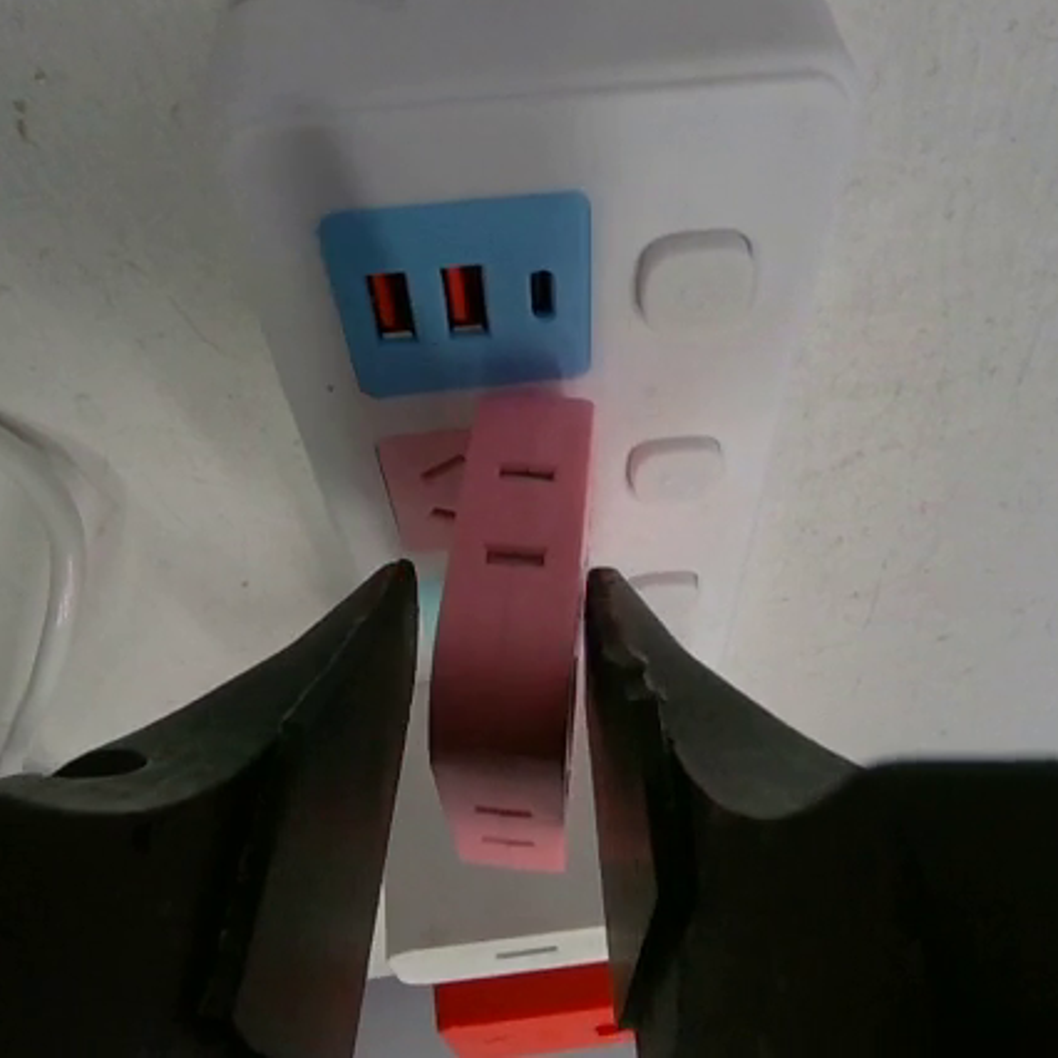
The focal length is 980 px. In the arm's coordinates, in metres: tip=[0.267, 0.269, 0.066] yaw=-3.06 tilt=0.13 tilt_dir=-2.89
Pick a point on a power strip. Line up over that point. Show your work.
Power strip: at (552, 175)
Going straight down, the gripper lands at: (498, 585)
Gap right in the image ≈ 0.010 m
Gap up in the image ≈ 0.059 m
Image right, in the arm's axes = (cos(yaw), sin(yaw)) = (cos(-3.06), sin(-3.06)) = (-0.997, -0.082)
Image up, in the arm's axes = (-sin(yaw), cos(yaw)) = (0.082, -0.997)
Move = gap right * image right + gap up * image up = 0.010 * (-0.997, -0.082) + 0.059 * (0.082, -0.997) = (-0.005, -0.060) m
New position = tip + move = (0.267, 0.269) + (-0.005, -0.060) = (0.262, 0.209) m
Length of the move = sqrt((-0.005)^2 + (-0.060)^2) = 0.060 m
Lined up before the move (within 0.02 m)? 0.060 >= 0.02, so no
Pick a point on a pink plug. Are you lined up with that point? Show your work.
Pink plug: at (502, 686)
Going straight down, the gripper lands at: (498, 585)
Gap right in the image ≈ -0.001 m
Gap up in the image ≈ 0.020 m (as if seen from straight overhead; perspective puts the point's pixel below the landing spot)
Image right, in the arm's axes = (cos(yaw), sin(yaw)) = (cos(-3.06), sin(-3.06)) = (-0.997, -0.082)
Image up, in the arm's axes = (-sin(yaw), cos(yaw)) = (0.082, -0.997)
Move = gap right * image right + gap up * image up = -0.001 * (-0.997, -0.082) + 0.020 * (0.082, -0.997) = (0.003, -0.020) m
New position = tip + move = (0.267, 0.269) + (0.003, -0.020) = (0.270, 0.249) m
Length of the move = sqrt(0.003^2 + (-0.020)^2) = 0.02022 m
Lined up (within 0.02 m)? 0.02022 >= 0.02, so no
